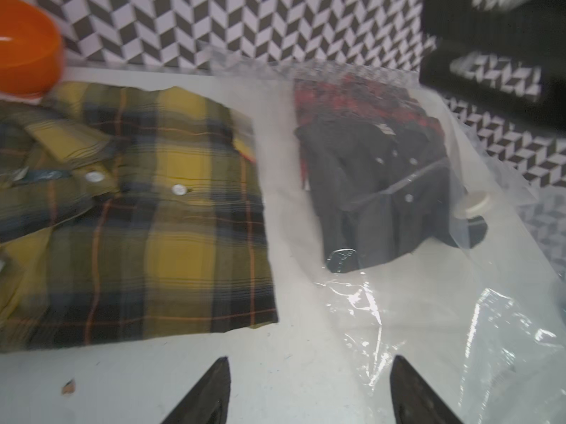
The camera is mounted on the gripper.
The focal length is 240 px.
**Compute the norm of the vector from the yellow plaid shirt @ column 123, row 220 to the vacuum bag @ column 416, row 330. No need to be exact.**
39cm

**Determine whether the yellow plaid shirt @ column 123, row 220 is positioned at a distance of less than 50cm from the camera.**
Yes

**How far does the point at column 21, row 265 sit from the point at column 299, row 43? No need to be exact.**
49cm

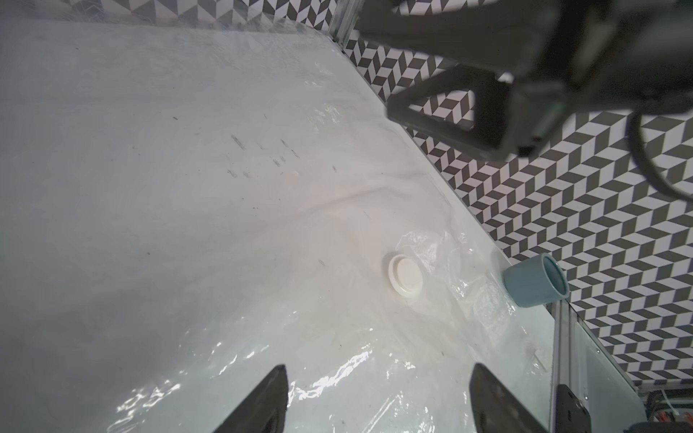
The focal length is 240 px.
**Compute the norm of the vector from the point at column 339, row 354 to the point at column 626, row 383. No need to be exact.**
71cm

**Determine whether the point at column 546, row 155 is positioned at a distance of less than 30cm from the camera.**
No

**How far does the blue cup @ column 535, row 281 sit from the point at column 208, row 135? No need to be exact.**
50cm

